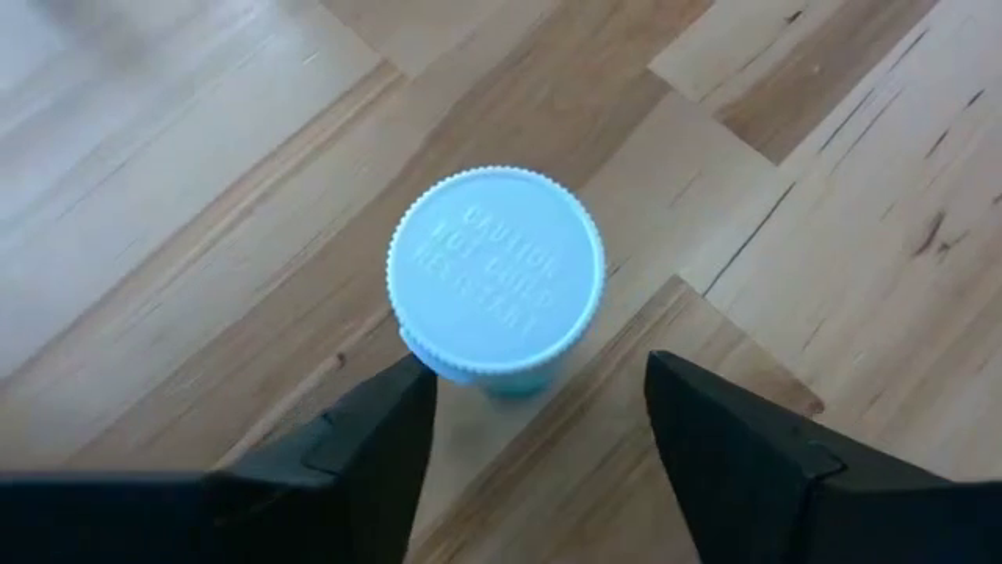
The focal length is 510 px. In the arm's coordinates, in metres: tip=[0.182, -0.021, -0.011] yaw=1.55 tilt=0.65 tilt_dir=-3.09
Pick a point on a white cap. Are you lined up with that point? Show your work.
White cap: at (493, 281)
Where the gripper would land if lowered vertically: (551, 374)
Error right in the picture ≈ -0.008 m
Error up in the picture ≈ 0.003 m
Picture right, in the arm's axes = (cos(yaw), sin(yaw)) = (cos(1.55), sin(1.55)) = (0.021, 1.000)
Picture up, in the arm's axes = (-sin(yaw), cos(yaw)) = (-1.000, 0.021)
Move = error right * picture right + error up * picture up = -0.008 * (0.021, 1.000) + 0.003 * (-1.000, 0.021) = (-0.003, -0.008) m
New position = tip + move = (0.182, -0.021) + (-0.003, -0.008) = (0.179, -0.029) m
Distance to move = sqrt((-0.003)^2 + (-0.008)^2) = 0.009 m
Lined up (within 0.02 m)? 0.009 < 0.02, so yes
